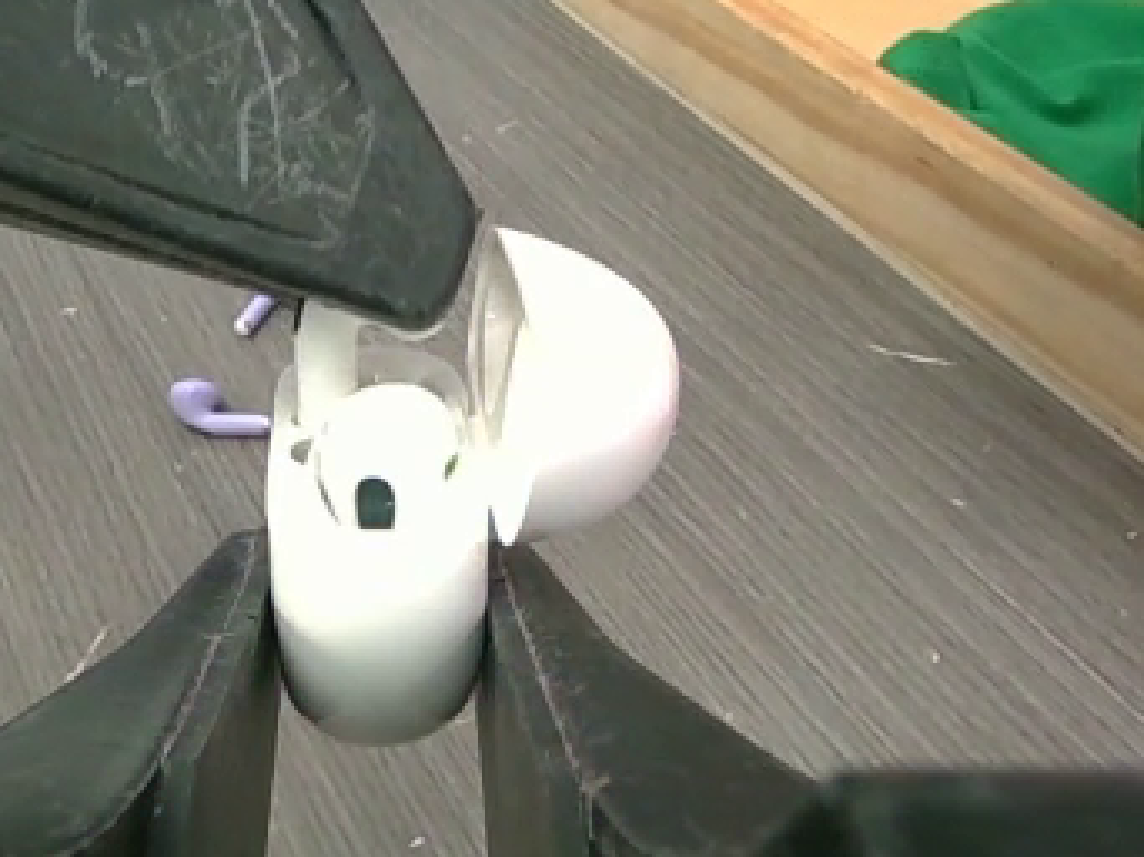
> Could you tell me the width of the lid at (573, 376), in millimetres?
~19 millimetres
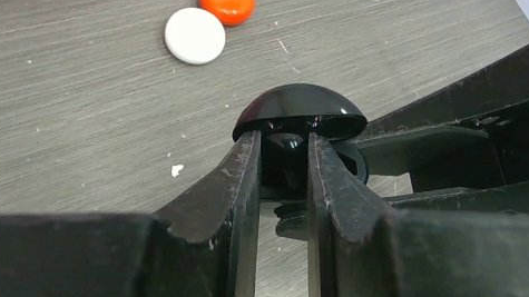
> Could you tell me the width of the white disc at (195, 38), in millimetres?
~48 millimetres
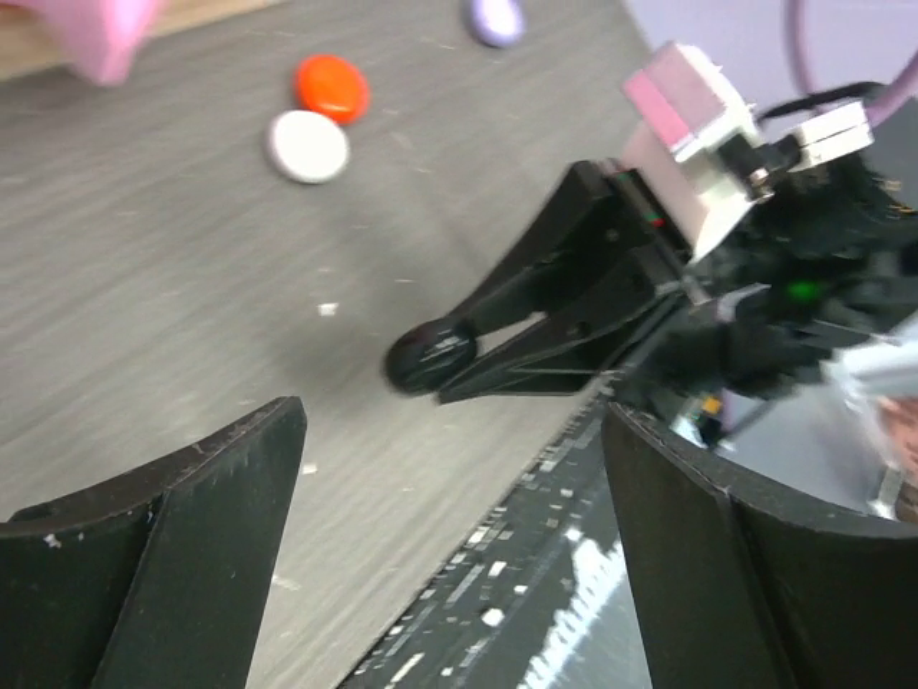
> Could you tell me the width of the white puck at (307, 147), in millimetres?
~54 millimetres
